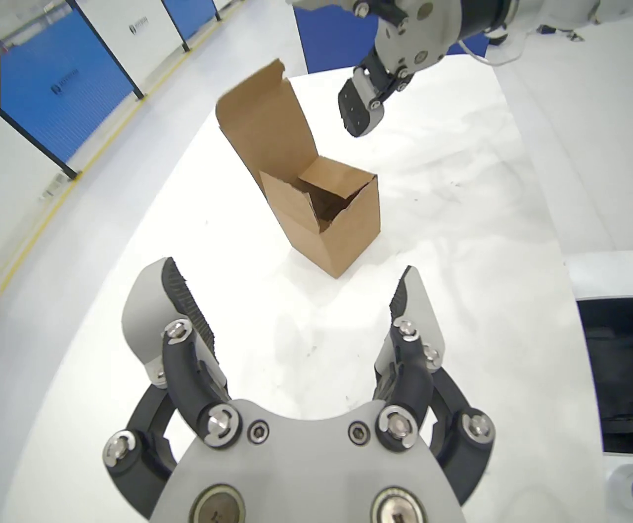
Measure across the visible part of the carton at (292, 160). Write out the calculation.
Physical size ≈ 19.3 cm
Opposite edges: (232, 89), (365, 248)
Size in pixels = √((365 − 232)² + (248 − 89)²) = 207 px
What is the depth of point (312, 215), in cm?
19.5
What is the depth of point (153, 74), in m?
2.995
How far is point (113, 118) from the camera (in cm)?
244.3
